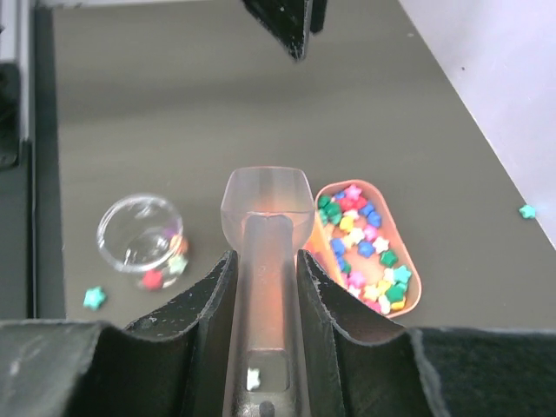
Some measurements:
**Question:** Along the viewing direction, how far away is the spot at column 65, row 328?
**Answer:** around 34 mm

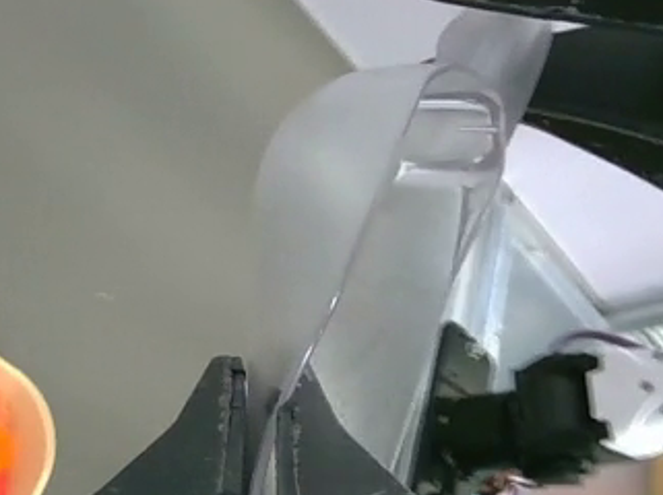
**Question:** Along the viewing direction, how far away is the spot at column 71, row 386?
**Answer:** around 420 mm

